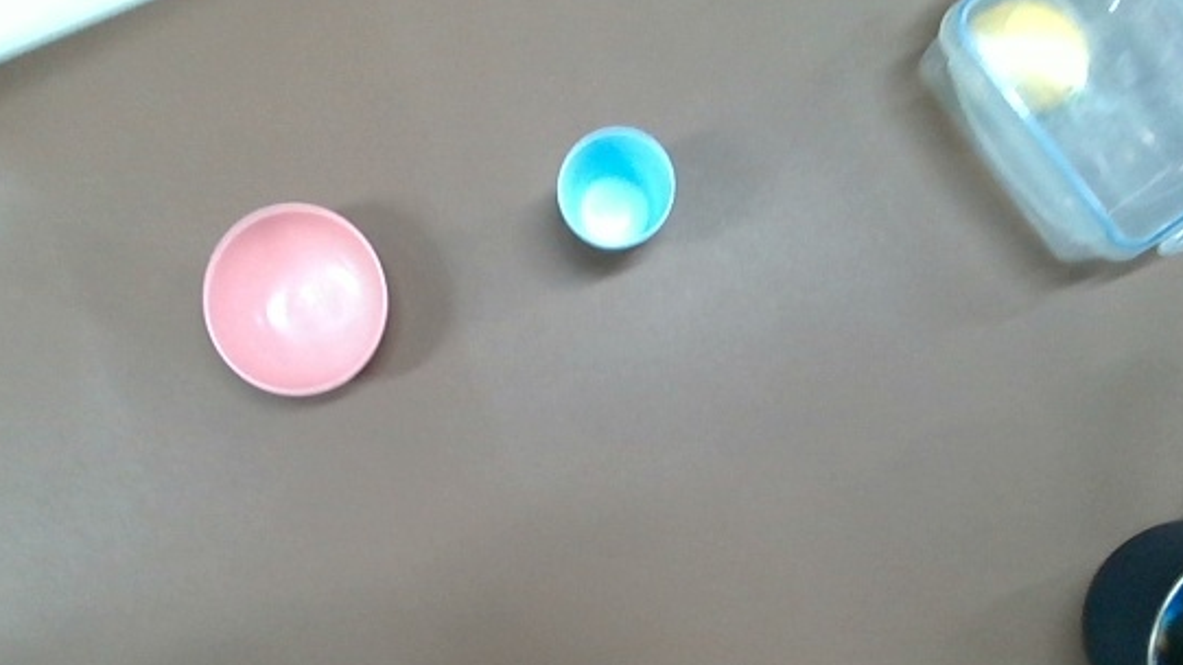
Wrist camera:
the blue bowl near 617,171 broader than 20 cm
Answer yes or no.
No.
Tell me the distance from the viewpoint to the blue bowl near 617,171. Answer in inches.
Approximately 24.0 in.
